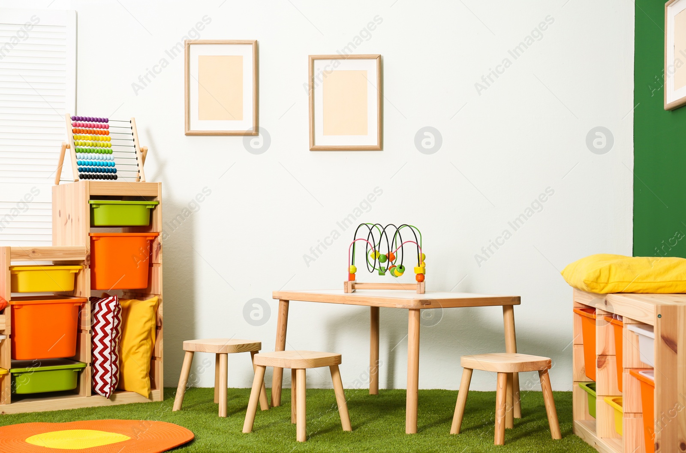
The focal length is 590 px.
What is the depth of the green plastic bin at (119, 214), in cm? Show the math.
Endpoints: (89, 203), (158, 203)
Real span ≈ 35.3 cm
Span in the image = 158 - 89 = 69 px
Distance from the camera = focal length · real span / span in the image = 590 · 35.3 / 69 = 301.8 cm
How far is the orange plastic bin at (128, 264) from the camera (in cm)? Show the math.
Endpoints: (89, 234), (158, 234)
Real span ≈ 35.2 cm
Span in the image = 158 - 89 = 69 px
Distance from the camera = focal length · real span / span in the image = 590 · 35.2 / 69 = 301.0 cm
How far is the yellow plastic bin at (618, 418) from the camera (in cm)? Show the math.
Endpoints: (618, 396), (620, 435)
Real span ≈ 14.3 cm
Span in the image = √((620 - 618)² + (435 - 396)²) = 39 px
Distance from the camera = focal length · real span / span in the image = 590 · 14.3 / 39 = 216.3 cm
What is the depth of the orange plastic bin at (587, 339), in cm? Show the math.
Endpoints: (583, 307), (594, 380)
Real span ≈ 30.3 cm
Span in the image = √((594 - 583)² + (380 - 307)²) = 74 px
Distance from the camera = focal length · real span / span in the image = 590 · 30.3 / 74 = 241.6 cm
